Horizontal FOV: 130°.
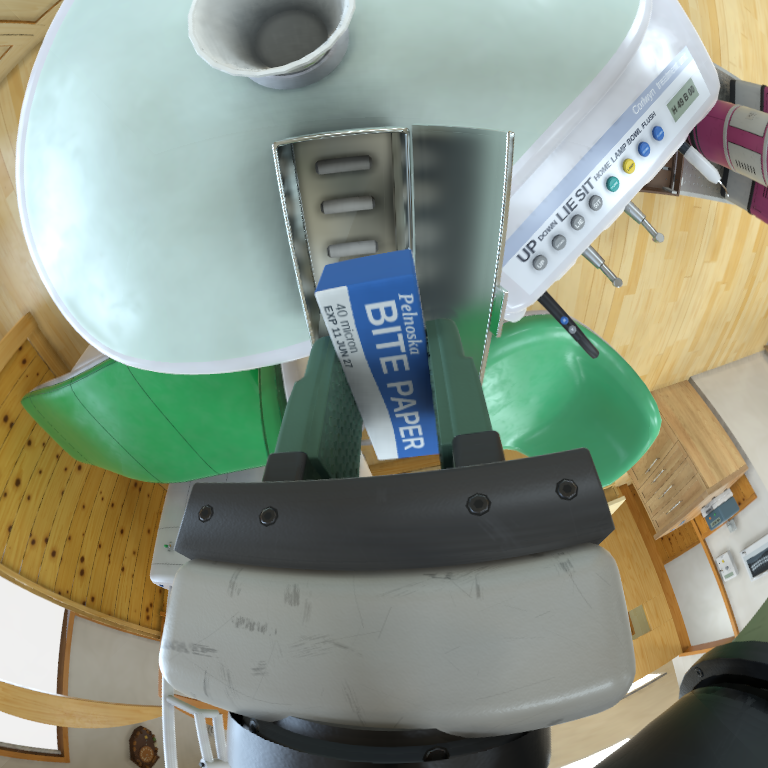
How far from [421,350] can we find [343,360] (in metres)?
0.026

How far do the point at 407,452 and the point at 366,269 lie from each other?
8.6cm

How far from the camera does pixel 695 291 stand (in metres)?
1.277

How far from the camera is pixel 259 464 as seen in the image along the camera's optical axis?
0.999 m

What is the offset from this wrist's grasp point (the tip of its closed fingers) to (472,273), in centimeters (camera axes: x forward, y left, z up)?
(1.7, -3.8, 4.4)

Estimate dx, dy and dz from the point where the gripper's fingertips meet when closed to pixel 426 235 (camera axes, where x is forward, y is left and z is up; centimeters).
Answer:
(4.6, -2.1, 7.6)

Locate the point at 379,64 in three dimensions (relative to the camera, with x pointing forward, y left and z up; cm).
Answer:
(15.2, 0.3, 20.8)

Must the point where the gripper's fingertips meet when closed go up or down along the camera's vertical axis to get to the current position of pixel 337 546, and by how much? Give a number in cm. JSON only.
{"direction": "down", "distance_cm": 3.8}

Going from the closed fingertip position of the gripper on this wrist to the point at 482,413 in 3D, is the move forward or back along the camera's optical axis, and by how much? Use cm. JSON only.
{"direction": "back", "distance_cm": 4.9}

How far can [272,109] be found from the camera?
0.542 ft

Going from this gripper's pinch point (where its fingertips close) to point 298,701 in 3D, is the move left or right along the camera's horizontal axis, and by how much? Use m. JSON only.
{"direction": "left", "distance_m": 0.017}

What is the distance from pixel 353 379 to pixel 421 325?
3.2 cm

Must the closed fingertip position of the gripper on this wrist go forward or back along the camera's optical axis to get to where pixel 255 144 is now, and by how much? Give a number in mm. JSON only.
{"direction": "forward", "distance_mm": 49}

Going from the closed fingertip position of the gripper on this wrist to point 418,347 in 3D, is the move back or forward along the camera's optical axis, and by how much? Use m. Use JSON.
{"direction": "back", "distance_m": 0.022}

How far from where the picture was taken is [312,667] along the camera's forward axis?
4.2cm

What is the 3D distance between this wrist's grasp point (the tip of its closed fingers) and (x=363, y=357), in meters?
0.021

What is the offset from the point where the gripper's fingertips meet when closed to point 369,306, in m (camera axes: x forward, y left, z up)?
(-0.033, 0.007, 0.016)

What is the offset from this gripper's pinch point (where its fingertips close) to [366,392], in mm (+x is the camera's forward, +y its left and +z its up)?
(-7, 9, -10)

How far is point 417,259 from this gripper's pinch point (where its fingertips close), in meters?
0.098

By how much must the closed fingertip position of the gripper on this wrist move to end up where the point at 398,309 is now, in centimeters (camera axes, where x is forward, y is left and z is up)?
(-3.2, -0.1, 1.5)
